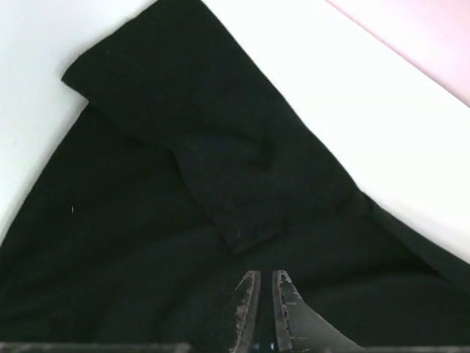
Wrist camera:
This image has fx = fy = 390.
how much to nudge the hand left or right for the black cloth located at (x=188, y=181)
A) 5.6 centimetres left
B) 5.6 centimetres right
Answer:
A
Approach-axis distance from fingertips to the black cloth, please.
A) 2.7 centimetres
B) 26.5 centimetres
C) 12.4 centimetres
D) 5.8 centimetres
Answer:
C
